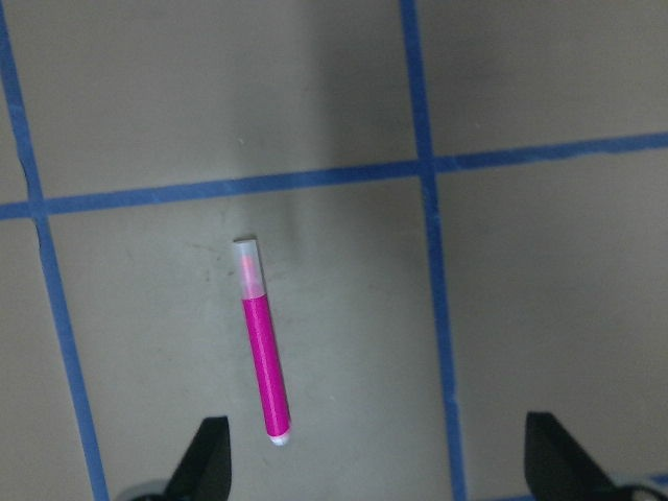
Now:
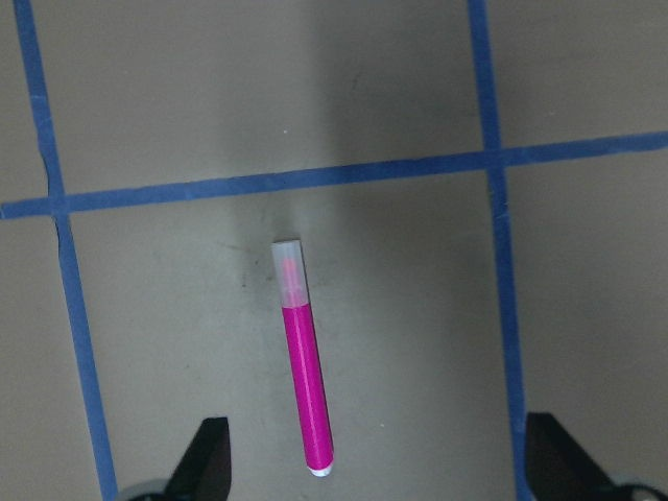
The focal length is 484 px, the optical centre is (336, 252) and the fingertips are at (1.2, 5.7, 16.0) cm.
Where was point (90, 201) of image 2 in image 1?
[66, 205]
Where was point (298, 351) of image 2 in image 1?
[257, 337]
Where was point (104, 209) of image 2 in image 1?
[80, 211]
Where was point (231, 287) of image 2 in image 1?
[196, 281]
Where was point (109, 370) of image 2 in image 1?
[88, 352]
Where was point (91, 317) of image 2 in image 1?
[71, 309]
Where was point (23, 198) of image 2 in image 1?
[6, 202]
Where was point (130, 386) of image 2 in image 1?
[108, 366]
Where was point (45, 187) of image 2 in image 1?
[25, 191]
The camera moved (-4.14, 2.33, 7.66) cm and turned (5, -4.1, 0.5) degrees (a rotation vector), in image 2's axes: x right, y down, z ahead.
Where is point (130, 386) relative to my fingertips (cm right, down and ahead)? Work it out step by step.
In image 1: (108, 366)
Lens distortion: too large to triangulate
Depth ≈ 27.4 cm
Right of the camera = (x - centre x) * depth / focal length = (130 - 336) * 27.4 / 484 = -11.7 cm
Down from the camera = (y - centre y) * depth / focal length = (386 - 252) * 27.4 / 484 = 7.6 cm
Offset = (right, down, depth) - fingertips = (-11.7, 7.6, 27.4) - (1.2, 5.7, 16.0) = (-12.9, 1.9, 11.4) cm
Between the fingers? no
